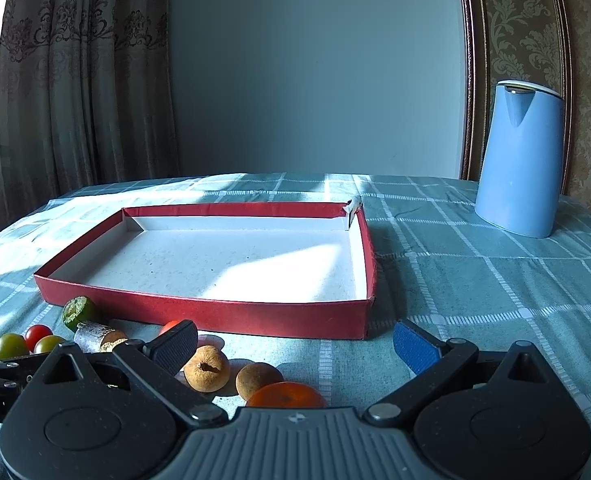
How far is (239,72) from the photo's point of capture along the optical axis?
1.09m

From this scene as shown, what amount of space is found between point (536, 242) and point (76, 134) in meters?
1.23

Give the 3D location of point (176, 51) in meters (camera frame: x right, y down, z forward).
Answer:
(-0.542, -0.868, 1.127)

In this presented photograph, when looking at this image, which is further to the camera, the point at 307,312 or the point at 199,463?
the point at 307,312

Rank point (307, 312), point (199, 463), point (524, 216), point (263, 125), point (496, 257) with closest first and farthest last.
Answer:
point (199, 463), point (307, 312), point (496, 257), point (524, 216), point (263, 125)

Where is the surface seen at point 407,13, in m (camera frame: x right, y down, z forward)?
(0.386, -0.793, 0.790)

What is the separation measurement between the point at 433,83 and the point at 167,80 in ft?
3.67

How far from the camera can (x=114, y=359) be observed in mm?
77

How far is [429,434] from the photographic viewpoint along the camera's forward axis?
0.04 meters

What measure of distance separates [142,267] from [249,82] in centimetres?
104.0

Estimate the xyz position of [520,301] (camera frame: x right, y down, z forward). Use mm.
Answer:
(209, 55, 222)

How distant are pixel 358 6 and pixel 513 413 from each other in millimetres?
1197

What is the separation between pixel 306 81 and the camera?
102.9 cm

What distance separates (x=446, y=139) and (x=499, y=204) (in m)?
0.66

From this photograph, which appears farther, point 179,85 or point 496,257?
point 179,85

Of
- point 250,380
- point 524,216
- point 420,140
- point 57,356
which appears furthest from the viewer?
point 420,140

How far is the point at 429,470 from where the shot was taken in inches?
1.46

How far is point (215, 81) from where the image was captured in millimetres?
1138

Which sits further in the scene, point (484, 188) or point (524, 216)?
point (484, 188)

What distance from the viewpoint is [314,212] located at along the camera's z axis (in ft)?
1.19

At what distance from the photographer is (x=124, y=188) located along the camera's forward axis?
62.6cm

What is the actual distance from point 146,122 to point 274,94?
0.57m

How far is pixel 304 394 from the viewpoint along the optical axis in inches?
5.13
